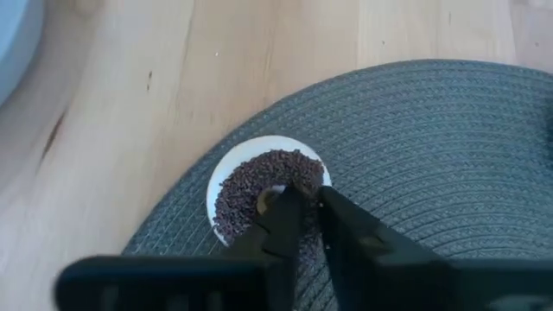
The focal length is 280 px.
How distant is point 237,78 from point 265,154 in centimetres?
5.2

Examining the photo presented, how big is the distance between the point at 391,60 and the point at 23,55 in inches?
6.95

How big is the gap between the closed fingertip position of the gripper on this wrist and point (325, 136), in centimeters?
3.8

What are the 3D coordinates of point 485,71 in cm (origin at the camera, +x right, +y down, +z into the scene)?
(11.1, -4.5, 14.9)

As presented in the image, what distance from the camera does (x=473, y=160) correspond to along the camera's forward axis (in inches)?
5.31

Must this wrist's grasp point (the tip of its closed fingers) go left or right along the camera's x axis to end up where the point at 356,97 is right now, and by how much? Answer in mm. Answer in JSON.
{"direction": "right", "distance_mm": 29}

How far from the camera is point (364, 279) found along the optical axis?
65 millimetres

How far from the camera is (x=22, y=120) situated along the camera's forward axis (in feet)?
0.407

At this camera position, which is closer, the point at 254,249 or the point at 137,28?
the point at 254,249

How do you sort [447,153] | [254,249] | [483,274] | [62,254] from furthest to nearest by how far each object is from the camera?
[447,153], [62,254], [254,249], [483,274]

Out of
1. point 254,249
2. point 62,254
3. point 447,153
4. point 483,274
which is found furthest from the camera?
point 447,153

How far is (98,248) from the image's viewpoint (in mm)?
113

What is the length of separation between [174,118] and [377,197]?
9.9 centimetres

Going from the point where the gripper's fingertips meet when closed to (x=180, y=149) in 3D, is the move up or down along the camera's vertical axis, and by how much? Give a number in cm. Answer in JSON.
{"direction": "up", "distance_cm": 2.1}

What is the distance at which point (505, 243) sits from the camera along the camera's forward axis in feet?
0.403

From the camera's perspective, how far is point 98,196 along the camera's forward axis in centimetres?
11.8

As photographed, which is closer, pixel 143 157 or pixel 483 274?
pixel 483 274

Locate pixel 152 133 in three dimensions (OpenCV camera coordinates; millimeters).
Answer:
(-56, -10, 127)

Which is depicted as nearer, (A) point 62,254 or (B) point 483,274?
(B) point 483,274

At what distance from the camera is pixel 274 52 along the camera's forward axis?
0.142m

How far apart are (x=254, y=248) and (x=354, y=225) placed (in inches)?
1.10

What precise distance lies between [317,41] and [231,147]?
0.236 feet

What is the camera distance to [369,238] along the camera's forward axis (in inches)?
2.60

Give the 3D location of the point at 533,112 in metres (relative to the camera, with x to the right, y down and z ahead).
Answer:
(0.133, -0.022, 0.144)

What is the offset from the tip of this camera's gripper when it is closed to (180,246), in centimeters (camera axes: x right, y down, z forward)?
(-5.0, 1.9, 0.6)

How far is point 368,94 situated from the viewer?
0.458ft
